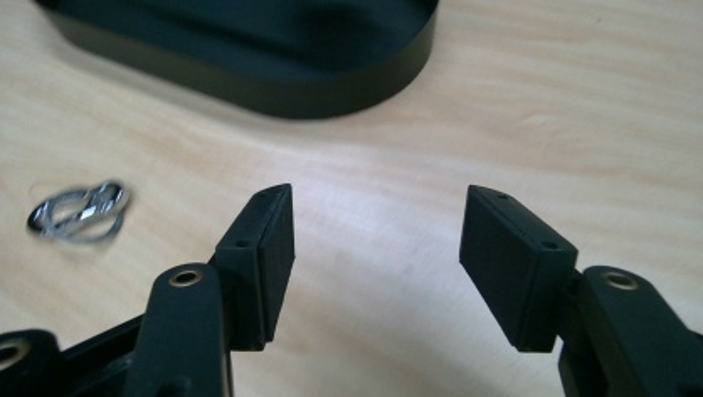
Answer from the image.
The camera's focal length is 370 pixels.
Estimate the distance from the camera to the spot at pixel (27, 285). Roughly 16.4 centimetres
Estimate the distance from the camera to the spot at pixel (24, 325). Roughly 15.5 centimetres
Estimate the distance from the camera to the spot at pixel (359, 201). Roughly 17.6 centimetres
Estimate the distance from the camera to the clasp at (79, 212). Roughly 17.4 centimetres
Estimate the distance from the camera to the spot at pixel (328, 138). Roughly 19.6 centimetres
